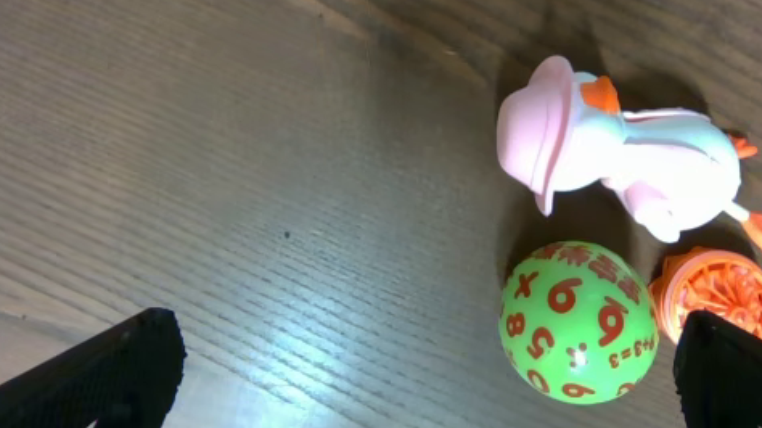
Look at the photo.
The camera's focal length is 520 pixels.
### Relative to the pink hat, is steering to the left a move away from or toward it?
away from

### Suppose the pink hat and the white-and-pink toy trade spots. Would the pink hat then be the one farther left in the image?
no

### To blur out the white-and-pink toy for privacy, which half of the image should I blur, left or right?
right

